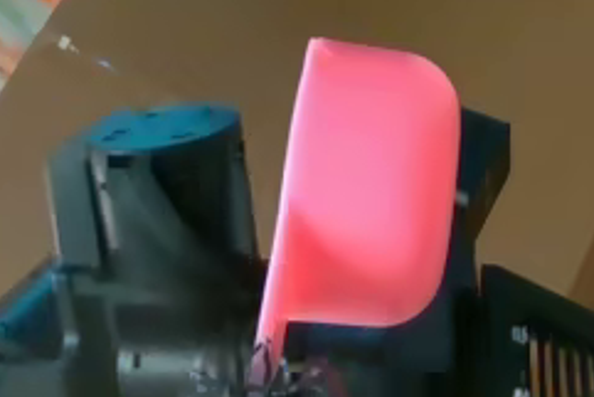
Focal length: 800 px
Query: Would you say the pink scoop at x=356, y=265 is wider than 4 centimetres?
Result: No
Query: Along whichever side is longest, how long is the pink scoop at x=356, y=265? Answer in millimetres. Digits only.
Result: 39
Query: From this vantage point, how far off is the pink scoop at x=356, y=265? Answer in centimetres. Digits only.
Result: 10.7
